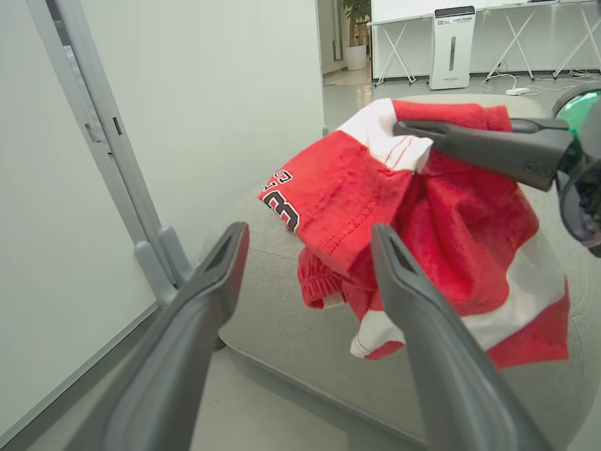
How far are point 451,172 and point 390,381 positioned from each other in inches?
11.91

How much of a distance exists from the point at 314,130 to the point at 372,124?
1.205 m

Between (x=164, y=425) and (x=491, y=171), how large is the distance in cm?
15.7

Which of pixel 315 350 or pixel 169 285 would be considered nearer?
pixel 315 350

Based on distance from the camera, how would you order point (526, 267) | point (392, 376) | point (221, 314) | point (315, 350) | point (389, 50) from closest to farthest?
point (221, 314) < point (526, 267) < point (392, 376) < point (315, 350) < point (389, 50)

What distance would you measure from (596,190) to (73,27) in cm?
72.2

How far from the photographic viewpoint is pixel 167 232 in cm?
73.4

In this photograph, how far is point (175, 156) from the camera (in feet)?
2.392

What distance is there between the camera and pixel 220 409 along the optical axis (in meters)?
0.583

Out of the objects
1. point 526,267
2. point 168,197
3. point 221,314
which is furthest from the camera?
point 168,197

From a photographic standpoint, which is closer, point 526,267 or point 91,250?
point 526,267

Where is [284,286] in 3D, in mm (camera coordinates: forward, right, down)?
(417, -21, 82)

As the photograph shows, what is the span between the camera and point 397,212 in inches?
6.05

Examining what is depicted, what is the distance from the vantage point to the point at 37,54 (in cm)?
46.7

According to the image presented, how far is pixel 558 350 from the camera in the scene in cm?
16.4

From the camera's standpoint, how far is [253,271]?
1.464 ft

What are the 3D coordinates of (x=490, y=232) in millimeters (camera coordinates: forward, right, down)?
(157, 98, 4)

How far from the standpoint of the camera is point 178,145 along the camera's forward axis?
2.407 ft

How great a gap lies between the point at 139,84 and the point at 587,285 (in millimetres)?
792

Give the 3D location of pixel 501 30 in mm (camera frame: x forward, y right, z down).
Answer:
(2925, 2012, -1949)

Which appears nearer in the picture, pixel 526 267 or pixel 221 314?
pixel 221 314

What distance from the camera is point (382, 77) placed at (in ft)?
11.998
